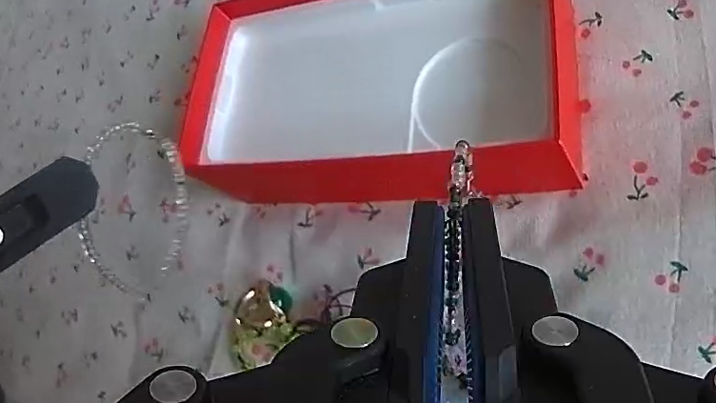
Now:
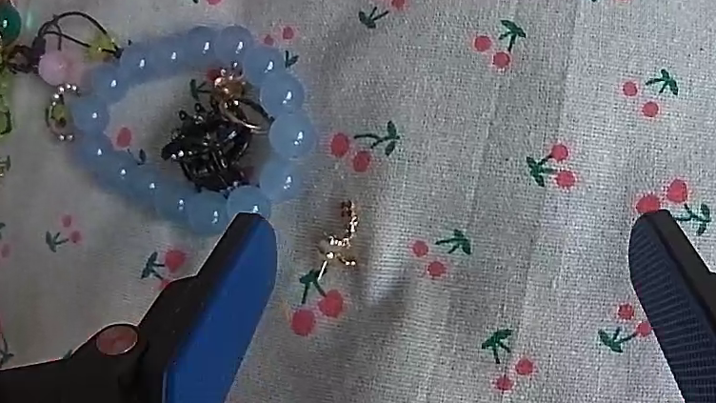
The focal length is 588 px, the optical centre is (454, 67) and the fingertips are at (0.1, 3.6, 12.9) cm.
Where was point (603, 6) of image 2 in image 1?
out of view
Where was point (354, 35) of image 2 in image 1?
[573, 286]
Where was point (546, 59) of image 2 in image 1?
[702, 282]
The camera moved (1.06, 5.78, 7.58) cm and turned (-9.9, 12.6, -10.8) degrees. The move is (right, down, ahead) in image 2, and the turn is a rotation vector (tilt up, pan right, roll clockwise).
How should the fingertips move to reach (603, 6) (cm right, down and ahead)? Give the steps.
Match in image 1: out of view, so can't triangulate
Estimated depth: about 15.1 cm
Right of the camera = (x - centre x) * depth / focal length = (603 - 454) * 15.1 / 588 = 3.8 cm
Down from the camera = (y - centre y) * depth / focal length = (6 - 67) * 15.1 / 588 = -1.6 cm
From the fingertips = (right, down, depth) - fingertips = (3.8, -1.6, 15.1) - (0.1, 3.6, 12.9) = (3.7, -5.2, 2.2) cm
If I closed now, would that point be between the fingertips? no
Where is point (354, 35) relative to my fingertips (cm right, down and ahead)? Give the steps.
Match in image 1: (573, 286)
Lens distortion: too large to triangulate
Estimated depth: about 15.4 cm
Right of the camera = (x - centre x) * depth / focal length = (354 - 454) * 15.4 / 588 = -2.6 cm
Down from the camera = (y - centre y) * depth / focal length = (35 - 67) * 15.4 / 588 = -0.8 cm
From the fingertips = (right, down, depth) - fingertips = (-2.6, -0.8, 15.4) - (0.1, 3.6, 12.9) = (-2.7, -4.4, 2.5) cm
If I closed now, would that point be between the fingertips? no
